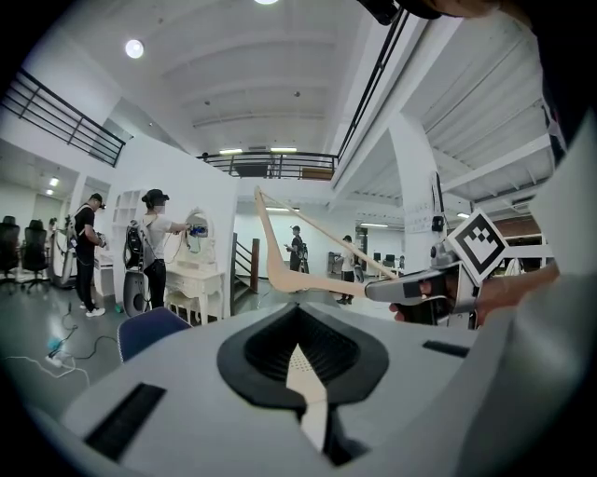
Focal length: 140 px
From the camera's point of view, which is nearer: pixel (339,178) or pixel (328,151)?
Pixel (339,178)
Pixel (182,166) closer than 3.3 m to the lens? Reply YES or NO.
YES
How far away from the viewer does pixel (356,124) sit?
2.27 m
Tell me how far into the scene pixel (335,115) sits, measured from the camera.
3.56 m
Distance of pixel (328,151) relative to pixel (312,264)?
4.54 m
